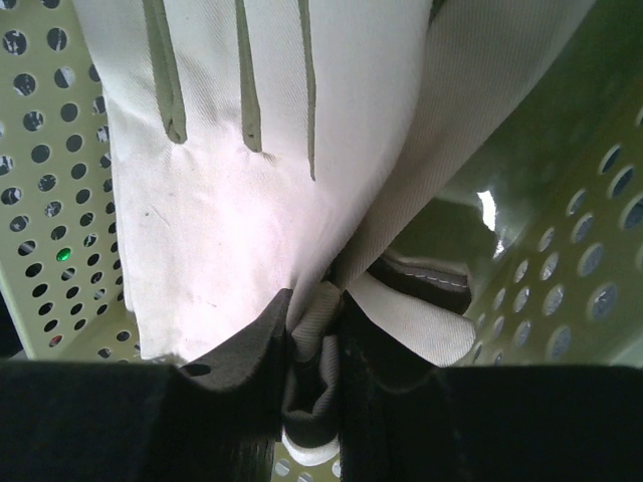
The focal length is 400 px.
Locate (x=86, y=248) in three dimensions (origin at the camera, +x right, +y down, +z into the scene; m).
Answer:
(-0.128, 0.002, 0.212)

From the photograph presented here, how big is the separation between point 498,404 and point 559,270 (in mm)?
102

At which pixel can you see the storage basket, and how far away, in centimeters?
(45, 201), 18.0 centimeters

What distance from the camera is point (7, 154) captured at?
0.16 meters

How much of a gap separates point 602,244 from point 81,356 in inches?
10.61

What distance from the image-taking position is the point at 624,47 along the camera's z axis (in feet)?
0.37

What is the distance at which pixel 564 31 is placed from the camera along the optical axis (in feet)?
0.31

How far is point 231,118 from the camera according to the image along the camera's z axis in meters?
0.13

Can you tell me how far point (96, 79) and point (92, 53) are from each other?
0.114 ft

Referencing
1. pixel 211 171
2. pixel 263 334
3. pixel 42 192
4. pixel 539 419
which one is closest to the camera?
pixel 539 419

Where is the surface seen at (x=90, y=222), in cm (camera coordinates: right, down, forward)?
(-12.2, -1.2, 20.6)

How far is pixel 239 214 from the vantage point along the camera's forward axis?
0.522ft

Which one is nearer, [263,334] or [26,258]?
[263,334]

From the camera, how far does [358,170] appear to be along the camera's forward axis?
0.11 meters

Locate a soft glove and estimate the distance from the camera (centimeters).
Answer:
(221, 201), 15.9 centimeters

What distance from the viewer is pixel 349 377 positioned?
0.224 ft

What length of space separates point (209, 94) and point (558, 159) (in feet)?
0.40

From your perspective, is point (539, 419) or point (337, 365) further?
point (337, 365)

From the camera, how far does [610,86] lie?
11.8 cm
